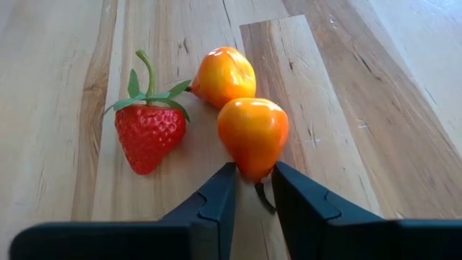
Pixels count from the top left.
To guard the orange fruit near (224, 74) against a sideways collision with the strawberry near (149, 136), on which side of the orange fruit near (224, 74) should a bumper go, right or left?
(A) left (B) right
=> A
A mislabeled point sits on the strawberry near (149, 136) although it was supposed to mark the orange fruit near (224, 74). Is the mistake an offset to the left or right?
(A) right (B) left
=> B
